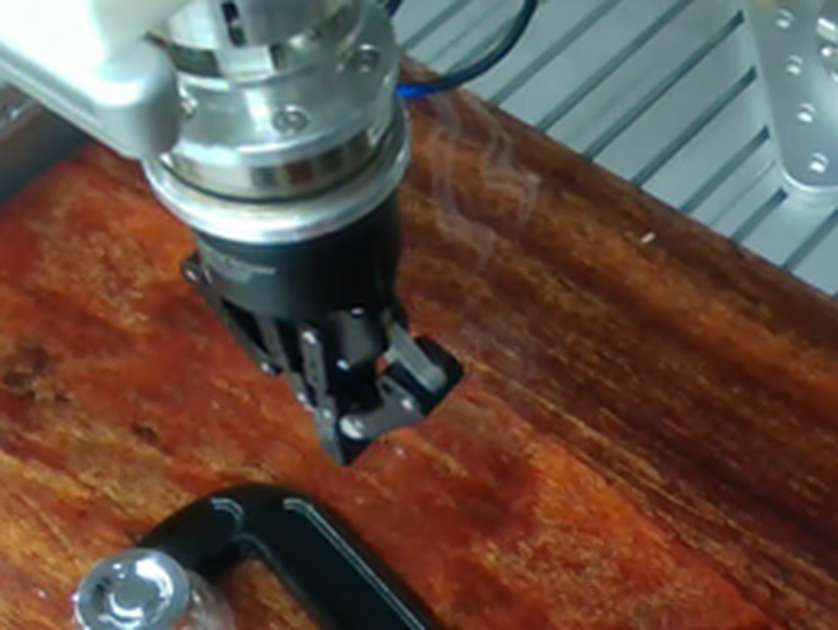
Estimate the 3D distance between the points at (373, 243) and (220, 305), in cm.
10.4
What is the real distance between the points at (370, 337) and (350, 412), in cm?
6.6
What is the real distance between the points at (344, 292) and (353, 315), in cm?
1.8
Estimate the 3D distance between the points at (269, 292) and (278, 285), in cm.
0.6
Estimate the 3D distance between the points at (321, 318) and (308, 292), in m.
0.039
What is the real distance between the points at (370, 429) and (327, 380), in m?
0.030
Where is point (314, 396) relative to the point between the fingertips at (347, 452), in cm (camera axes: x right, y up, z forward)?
-0.6, 2.1, -3.9
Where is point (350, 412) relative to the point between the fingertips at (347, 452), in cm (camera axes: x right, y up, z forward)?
0.9, 1.3, -4.5
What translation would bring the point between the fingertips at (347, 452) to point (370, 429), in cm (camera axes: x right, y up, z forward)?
1.9, 0.6, -5.6
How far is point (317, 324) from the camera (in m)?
0.556
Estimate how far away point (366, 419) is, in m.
0.594
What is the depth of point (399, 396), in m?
0.566
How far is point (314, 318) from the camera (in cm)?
55.7
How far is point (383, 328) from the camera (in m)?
0.549
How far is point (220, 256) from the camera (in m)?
0.512
